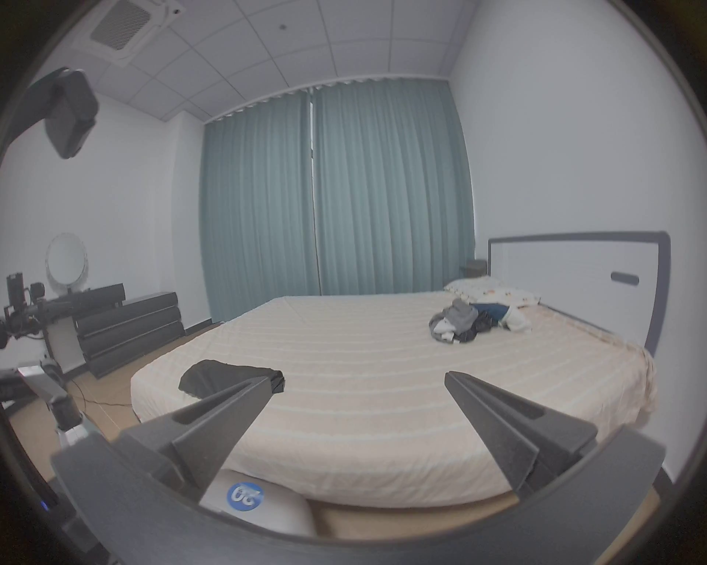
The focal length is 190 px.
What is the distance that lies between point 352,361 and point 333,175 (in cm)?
184.6

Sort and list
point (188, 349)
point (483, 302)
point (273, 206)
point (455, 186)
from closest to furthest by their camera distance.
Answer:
point (188, 349) → point (483, 302) → point (455, 186) → point (273, 206)

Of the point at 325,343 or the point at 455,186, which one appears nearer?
the point at 325,343

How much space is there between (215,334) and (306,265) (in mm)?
1274

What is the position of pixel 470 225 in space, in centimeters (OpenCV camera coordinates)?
(124.0, -60.9, 179.4)

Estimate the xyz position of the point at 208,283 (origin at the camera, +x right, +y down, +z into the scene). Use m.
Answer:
(-1.943, 0.005, 2.184)

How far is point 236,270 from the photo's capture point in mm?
2115

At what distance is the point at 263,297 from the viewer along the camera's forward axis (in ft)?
7.04

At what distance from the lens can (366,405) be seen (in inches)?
17.18

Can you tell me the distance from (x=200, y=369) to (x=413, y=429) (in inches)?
25.91

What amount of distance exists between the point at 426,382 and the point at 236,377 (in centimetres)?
57.6

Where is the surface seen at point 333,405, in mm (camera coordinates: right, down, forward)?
(-50, 315, 441)

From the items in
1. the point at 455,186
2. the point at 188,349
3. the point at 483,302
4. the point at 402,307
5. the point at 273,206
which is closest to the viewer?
the point at 188,349

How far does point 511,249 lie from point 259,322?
1858 mm

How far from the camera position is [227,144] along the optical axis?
185.1cm

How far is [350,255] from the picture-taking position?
1967mm

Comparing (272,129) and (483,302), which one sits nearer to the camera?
(483,302)

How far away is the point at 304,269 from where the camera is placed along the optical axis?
203.8 cm

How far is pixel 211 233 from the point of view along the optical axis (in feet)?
6.78

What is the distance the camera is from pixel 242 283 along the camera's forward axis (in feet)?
7.02

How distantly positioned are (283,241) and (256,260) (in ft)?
1.33

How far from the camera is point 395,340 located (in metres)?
0.78

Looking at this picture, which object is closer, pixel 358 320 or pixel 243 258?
pixel 358 320
